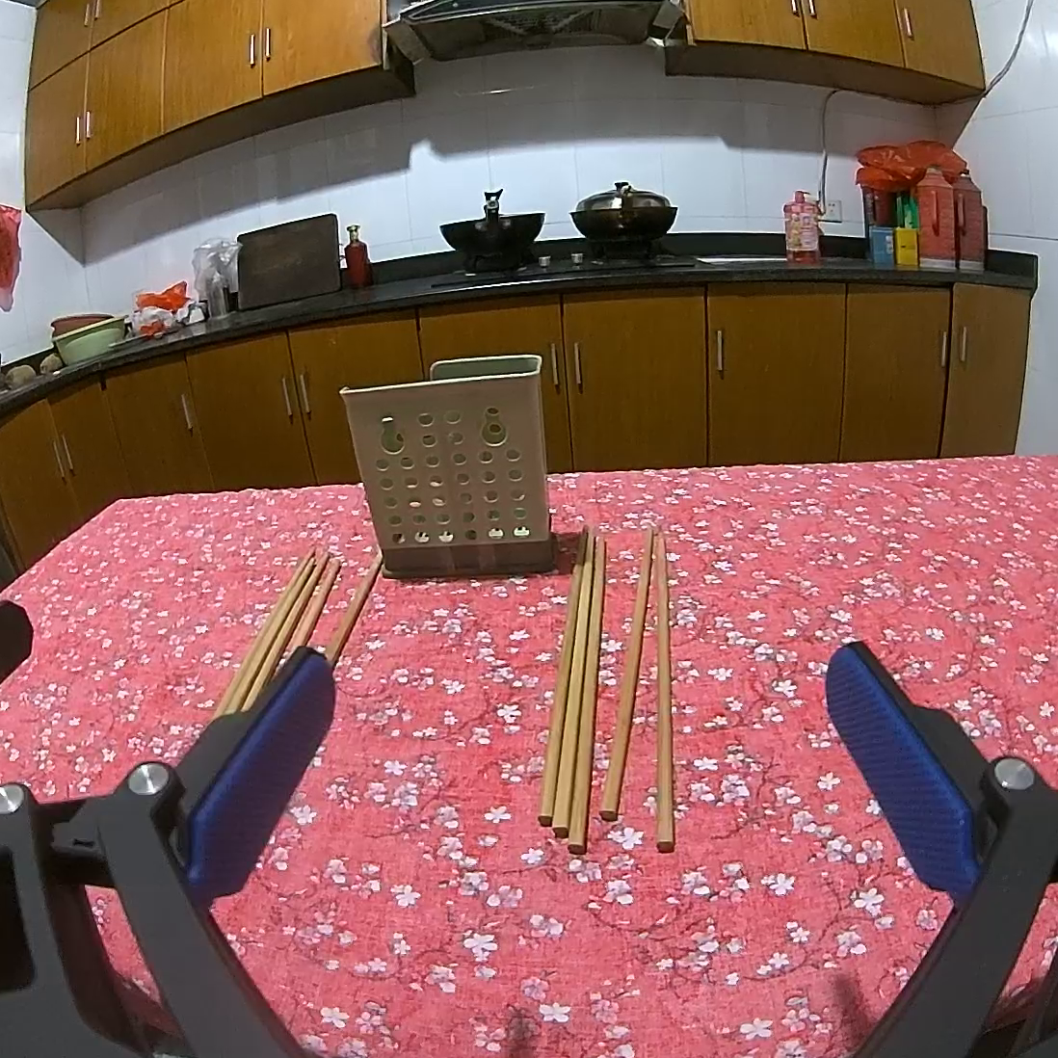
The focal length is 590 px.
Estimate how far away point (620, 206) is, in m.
1.57
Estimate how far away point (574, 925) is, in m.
0.18
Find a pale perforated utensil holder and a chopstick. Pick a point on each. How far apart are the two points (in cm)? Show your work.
Pale perforated utensil holder: at (449, 453), depth ≈ 38.5 cm
Chopstick: at (642, 592), depth ≈ 38.0 cm
Difference across the image ≈ 15.6 cm
Depth difference = 38.5 − 38.0 = 0.5 cm
Total distance = √(difference across the image² + depth difference²) = √(15.6² + 0.5²) = 15.6 cm
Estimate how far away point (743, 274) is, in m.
1.46
